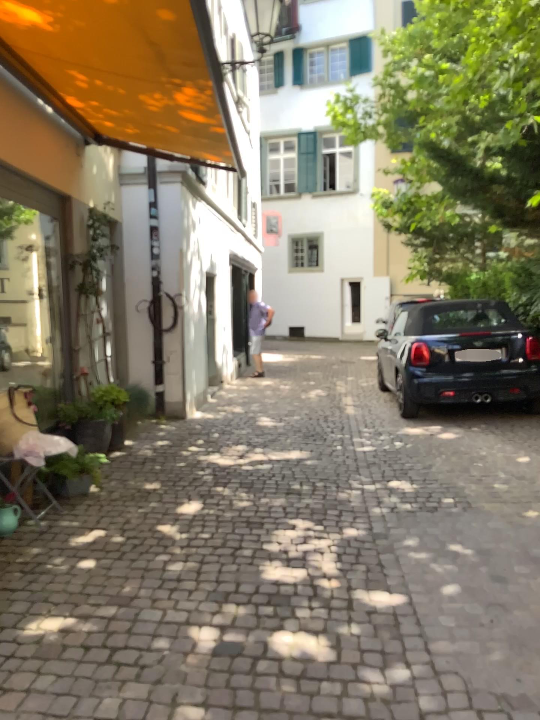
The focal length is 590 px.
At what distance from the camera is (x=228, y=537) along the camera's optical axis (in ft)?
11.5

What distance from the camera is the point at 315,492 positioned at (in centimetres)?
439

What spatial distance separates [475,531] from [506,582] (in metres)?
0.66

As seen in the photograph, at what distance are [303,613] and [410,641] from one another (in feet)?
1.59

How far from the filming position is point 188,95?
3.74 m

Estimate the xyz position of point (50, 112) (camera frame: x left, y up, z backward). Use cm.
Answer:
(179, 200, -481)

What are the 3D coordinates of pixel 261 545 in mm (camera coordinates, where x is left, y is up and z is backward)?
(55, -1079, -3398)

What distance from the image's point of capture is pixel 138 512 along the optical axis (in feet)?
12.8

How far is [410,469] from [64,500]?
8.90 feet

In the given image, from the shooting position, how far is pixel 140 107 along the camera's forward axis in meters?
4.26

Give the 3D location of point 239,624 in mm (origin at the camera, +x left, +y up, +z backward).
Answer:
(139, -1155, -2562)

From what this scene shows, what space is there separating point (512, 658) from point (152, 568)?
1.75 meters

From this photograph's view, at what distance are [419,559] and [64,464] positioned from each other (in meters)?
2.53

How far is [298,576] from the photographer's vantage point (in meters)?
3.03

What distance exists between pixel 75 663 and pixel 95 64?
323 centimetres

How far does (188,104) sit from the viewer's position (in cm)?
391

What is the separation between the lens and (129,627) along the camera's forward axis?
8.30ft

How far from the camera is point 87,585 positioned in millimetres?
2906
